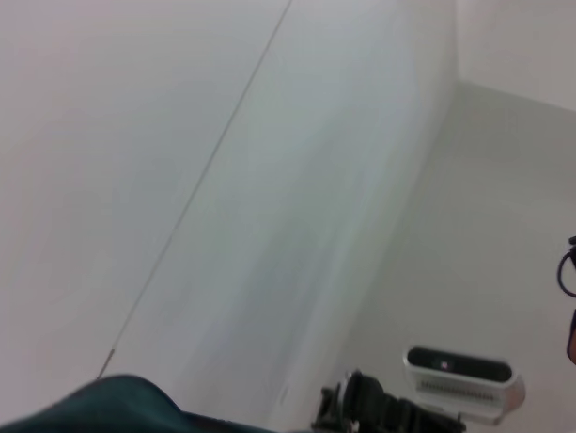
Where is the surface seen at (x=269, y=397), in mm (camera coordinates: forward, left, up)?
(1190, 39, -375)

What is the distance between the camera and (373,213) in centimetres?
135.2

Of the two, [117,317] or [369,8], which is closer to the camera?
[117,317]

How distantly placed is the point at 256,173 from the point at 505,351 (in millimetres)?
992

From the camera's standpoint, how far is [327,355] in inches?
56.94

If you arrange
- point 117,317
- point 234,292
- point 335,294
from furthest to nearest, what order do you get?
point 335,294, point 234,292, point 117,317

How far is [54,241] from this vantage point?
0.538 m

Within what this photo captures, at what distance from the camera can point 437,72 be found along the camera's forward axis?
1385mm

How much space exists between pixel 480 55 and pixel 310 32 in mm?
916

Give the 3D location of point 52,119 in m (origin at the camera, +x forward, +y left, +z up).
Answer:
(0.488, 0.200, 0.082)

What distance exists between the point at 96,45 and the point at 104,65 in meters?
0.020

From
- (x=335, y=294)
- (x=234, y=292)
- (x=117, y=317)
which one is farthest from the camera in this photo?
(x=335, y=294)

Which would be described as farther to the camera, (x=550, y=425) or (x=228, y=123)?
(x=550, y=425)

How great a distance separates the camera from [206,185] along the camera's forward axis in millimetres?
719

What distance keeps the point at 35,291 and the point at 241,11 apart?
37.6cm

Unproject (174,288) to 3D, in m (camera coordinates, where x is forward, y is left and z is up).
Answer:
(0.740, 0.147, -0.093)

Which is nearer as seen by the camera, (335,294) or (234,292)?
(234,292)

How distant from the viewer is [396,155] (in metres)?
1.342

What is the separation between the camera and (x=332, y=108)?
3.136 feet

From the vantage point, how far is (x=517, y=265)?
1.524 metres

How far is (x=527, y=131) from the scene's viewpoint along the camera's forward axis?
5.214 feet

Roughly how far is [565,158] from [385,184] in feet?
1.869

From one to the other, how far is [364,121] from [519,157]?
2.243ft
